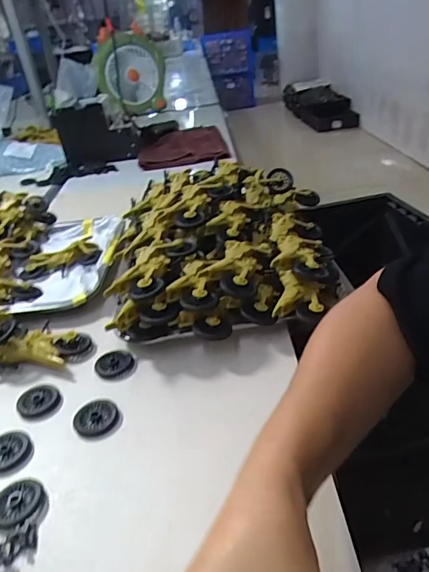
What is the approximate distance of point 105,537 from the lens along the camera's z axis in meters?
0.293

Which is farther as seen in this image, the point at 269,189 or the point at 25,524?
the point at 269,189

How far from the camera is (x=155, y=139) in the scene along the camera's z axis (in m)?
1.199

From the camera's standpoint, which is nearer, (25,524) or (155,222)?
(25,524)

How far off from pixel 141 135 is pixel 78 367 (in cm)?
85.7

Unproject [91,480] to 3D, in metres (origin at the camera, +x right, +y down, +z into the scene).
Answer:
(-0.094, 0.147, 0.332)

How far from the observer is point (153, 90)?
1.716m

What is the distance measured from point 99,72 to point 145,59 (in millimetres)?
227

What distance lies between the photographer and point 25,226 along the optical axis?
0.707m

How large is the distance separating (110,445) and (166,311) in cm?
13.1

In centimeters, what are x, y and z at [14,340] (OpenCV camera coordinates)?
(-20.9, 5.7, 45.8)

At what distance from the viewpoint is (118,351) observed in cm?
45.7

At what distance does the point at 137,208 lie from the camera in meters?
0.642

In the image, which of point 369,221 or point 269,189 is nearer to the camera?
point 269,189

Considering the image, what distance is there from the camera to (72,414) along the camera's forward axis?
39.0 cm

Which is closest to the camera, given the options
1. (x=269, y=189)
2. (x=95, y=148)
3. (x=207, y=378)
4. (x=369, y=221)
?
(x=207, y=378)

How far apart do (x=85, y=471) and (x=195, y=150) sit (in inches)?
34.92

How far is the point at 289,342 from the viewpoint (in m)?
0.447

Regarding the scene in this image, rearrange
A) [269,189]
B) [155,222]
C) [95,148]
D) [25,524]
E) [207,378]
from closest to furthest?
[25,524], [207,378], [155,222], [269,189], [95,148]

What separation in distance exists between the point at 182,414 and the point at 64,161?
958 millimetres

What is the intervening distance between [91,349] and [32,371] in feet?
0.203

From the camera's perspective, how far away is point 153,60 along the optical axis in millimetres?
1667

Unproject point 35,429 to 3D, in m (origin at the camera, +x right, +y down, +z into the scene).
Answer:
(-0.155, 0.124, 0.379)
